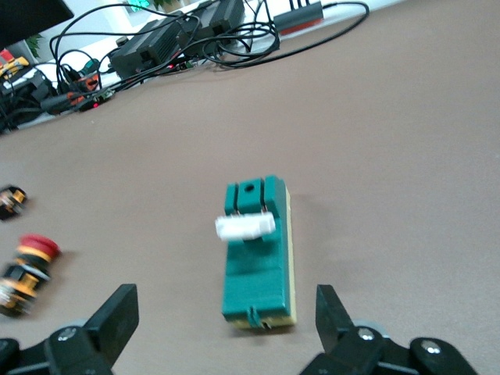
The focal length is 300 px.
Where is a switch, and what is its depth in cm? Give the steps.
Location: (258, 254)
Edges: (250, 180), (259, 328)
Apparent size = √((259 − 250)² + (328 − 180)²) = 148 px
Real size ≈ 10.7 cm
Depth = focal length × real size ÷ apparent size = 300 × 10.7 ÷ 148 = 21.7 cm
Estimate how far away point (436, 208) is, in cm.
22.4
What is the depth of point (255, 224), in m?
0.199
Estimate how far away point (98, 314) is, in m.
0.117
